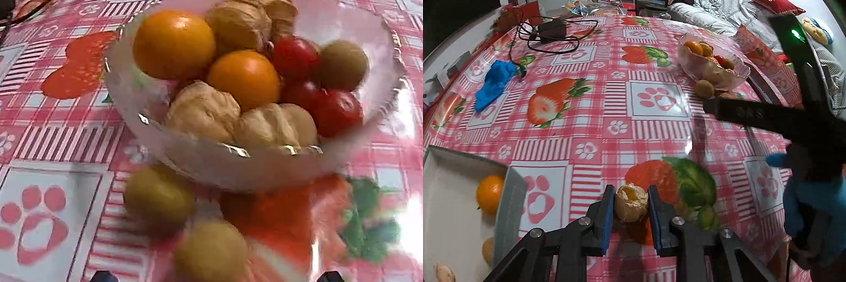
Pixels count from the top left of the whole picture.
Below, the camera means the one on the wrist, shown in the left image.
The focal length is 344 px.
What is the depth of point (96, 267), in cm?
13.4
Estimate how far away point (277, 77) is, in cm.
14.2
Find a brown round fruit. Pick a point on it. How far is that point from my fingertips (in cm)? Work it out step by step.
Where the fingertips would meet: pixel (218, 280), depth ≈ 12.9 cm
Brown round fruit: pixel (210, 256), depth ≈ 11.1 cm
Forward = object depth − fingertip depth = 11.1 − 12.9 = -1.8 cm
Right of the fingertips ≈ -0.3 cm
Down from the fingertips ≈ -1.3 cm
Straight-line distance = √(forward² + right² + down²) = √((-1.8)² + (-0.3)² + (-1.3)²) = 2.2 cm
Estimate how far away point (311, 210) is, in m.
0.139
